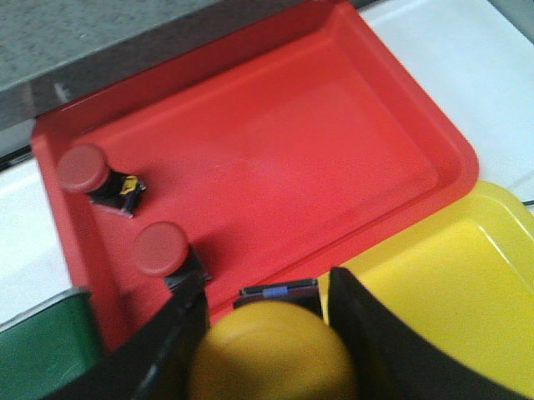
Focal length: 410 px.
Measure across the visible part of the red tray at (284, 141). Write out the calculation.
Real size ~ 32.4 cm
Edges: (64, 245), (421, 91)
Apparent size = sqrt((421 - 64)**2 + (245 - 91)**2) = 389 px
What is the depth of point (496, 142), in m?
0.37
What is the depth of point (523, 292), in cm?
31.5
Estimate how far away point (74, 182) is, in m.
0.30
